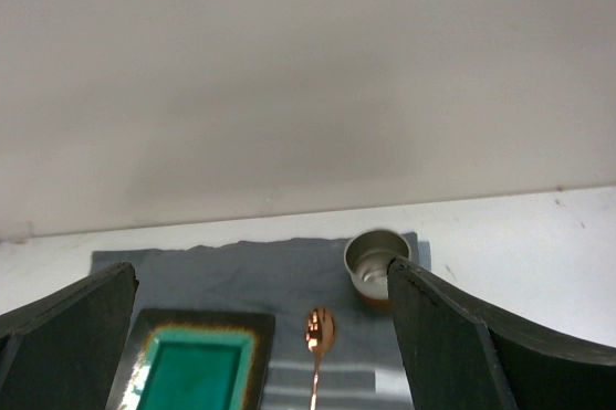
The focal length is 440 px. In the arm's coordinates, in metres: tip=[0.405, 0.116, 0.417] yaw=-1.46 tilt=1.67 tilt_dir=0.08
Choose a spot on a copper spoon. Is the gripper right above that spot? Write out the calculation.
Copper spoon: pixel (321, 321)
Where the gripper would land: below the picture
Gap right in the picture ≈ -0.043 m
Gap up in the picture ≈ 0.202 m
Picture right, in the arm's axes = (cos(yaw), sin(yaw)) = (cos(-1.46), sin(-1.46)) = (0.111, -0.994)
Picture up, in the arm's axes = (-sin(yaw), cos(yaw)) = (0.994, 0.111)
Move = gap right × picture right + gap up × picture up = -0.043 × (0.111, -0.994) + 0.202 × (0.994, 0.111) = (0.196, 0.065) m
Target = tip + move = (0.405, 0.116) + (0.196, 0.065) = (0.601, 0.181) m
Distance to move = √(0.196² + 0.065²) = 0.206 m
Lined up (within 0.02 m)? 0.206 ≥ 0.02, so no
